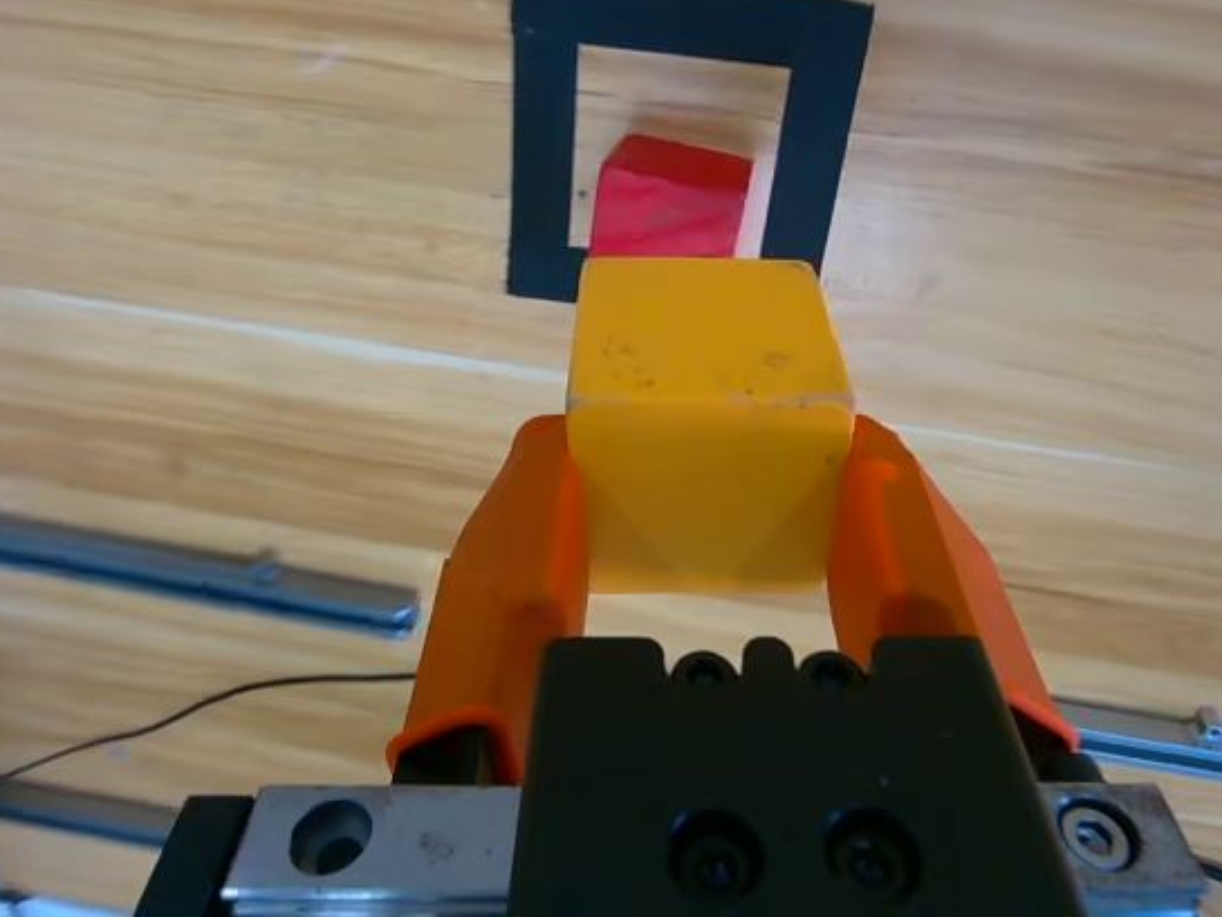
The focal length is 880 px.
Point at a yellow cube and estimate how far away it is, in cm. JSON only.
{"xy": [709, 395], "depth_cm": 12.5}
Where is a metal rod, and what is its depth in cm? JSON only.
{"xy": [247, 581], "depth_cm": 36.4}
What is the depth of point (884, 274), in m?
0.279
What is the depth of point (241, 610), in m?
0.369
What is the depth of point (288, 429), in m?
0.339
